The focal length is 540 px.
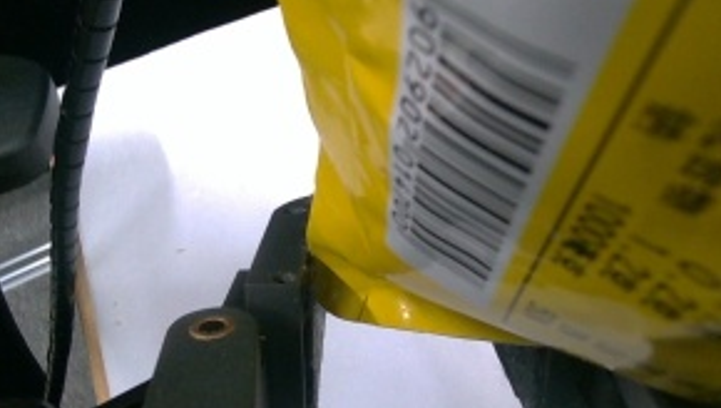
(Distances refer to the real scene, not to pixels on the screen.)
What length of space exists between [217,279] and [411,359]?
0.091 metres

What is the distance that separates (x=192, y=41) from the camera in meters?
0.374

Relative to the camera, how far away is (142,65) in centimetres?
36.2

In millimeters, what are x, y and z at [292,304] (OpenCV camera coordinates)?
(-10, 15, 78)

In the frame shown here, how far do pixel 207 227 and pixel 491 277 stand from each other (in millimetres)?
213

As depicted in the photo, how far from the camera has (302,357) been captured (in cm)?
7.9

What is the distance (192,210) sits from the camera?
10.35 inches

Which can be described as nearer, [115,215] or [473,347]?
[473,347]

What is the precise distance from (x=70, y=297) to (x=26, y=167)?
63 millimetres

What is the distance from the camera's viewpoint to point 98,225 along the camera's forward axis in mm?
265

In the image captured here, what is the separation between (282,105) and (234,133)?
3.1 cm

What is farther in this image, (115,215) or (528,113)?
(115,215)

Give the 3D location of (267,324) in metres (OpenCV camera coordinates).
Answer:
(-0.014, 0.018, 0.079)

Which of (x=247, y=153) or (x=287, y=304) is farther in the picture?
(x=247, y=153)

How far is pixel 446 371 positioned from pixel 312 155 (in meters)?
0.133

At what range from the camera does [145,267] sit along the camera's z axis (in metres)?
0.243

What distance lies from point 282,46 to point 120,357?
0.717 feet

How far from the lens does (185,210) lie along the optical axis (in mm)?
264

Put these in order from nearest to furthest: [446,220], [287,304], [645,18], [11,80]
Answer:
[645,18], [446,220], [287,304], [11,80]

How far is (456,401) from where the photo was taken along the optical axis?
183 millimetres

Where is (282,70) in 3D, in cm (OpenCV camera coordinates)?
(-4.8, -8.1, 33.3)

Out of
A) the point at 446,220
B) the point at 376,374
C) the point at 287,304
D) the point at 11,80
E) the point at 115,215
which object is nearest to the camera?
the point at 446,220

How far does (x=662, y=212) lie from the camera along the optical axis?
4.4cm
